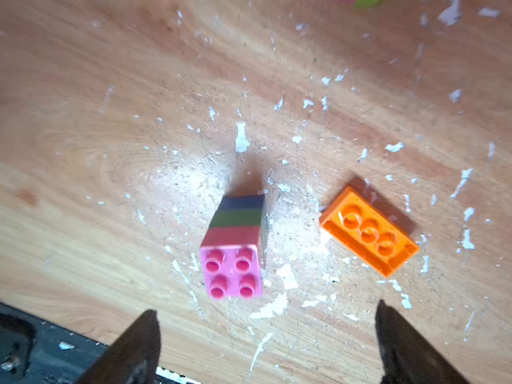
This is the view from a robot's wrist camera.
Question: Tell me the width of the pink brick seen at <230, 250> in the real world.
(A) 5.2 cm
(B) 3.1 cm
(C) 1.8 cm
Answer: B

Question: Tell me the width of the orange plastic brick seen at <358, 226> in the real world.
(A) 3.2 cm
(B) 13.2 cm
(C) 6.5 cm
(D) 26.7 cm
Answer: A

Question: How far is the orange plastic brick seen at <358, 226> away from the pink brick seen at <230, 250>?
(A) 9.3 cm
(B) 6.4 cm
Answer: A

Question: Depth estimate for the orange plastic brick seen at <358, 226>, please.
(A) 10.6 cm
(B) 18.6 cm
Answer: B

